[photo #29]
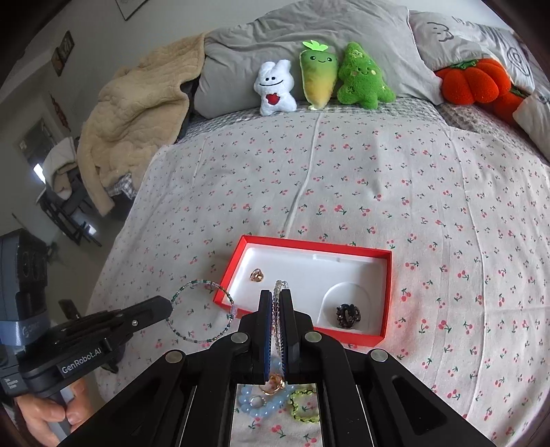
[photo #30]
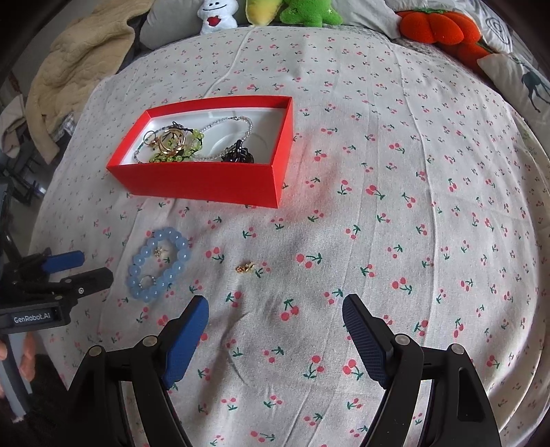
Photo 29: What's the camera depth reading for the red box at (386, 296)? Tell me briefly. That's 0.177 metres.
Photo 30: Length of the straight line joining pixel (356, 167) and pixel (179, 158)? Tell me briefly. About 0.164 metres.
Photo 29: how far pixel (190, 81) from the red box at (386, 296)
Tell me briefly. Best guess: 0.958 metres.
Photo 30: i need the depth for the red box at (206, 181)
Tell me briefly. The camera is 0.159 metres from the red box at (206, 181).
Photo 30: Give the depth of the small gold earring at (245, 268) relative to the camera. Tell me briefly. Roughly 0.167 metres.
